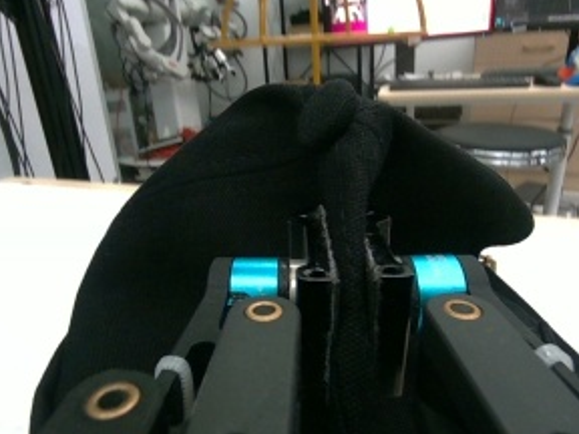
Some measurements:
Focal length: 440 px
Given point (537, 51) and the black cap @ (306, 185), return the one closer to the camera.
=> The black cap @ (306, 185) is closer.
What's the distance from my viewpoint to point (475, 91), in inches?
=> That's 54 inches.
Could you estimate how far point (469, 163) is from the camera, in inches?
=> 5 inches, roughly.
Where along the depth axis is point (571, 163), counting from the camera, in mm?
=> The depth is 2285 millimetres.
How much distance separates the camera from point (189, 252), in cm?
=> Its depth is about 13 centimetres.
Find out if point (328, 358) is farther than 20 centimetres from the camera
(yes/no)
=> no
